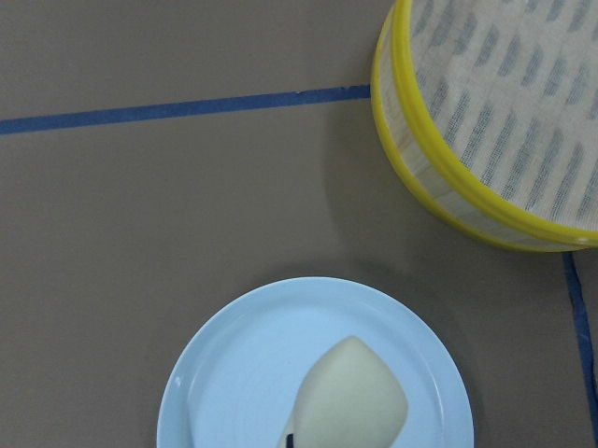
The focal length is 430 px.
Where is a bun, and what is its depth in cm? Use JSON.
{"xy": [356, 399], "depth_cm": 15.6}
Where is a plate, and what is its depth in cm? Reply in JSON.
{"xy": [234, 384], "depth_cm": 26.3}
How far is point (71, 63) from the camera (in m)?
0.290
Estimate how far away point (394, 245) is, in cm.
28.8
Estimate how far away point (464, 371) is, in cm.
27.9
